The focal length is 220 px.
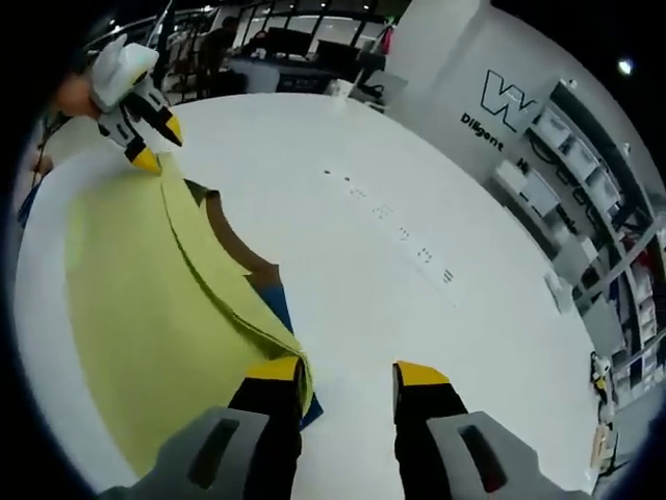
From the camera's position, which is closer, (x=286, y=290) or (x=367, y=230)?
(x=286, y=290)

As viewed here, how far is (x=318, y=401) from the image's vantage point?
0.14m

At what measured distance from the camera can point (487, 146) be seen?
167.4 centimetres

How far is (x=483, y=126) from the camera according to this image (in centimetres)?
159.9

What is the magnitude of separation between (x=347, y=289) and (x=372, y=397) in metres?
0.10

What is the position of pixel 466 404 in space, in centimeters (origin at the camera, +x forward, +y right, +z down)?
(16.9, 12.8, 15.1)

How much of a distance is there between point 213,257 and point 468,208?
0.51 m

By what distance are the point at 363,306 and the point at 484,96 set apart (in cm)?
249.4

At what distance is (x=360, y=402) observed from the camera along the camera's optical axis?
147 millimetres

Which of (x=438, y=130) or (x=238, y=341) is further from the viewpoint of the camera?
(x=438, y=130)

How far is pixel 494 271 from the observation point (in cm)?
33.6

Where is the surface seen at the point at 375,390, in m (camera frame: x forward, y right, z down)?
(0.156, 0.024, 0.105)

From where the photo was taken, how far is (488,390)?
0.610 ft

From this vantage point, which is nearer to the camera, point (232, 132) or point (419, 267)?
point (419, 267)

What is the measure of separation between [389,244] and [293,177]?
0.510ft

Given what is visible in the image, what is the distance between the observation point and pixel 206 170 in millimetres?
233

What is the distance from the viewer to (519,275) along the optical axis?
1.237 feet

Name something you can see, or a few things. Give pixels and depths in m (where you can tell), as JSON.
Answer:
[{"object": "wall", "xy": [458, 74]}, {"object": "template", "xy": [237, 242], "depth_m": 0.188}]
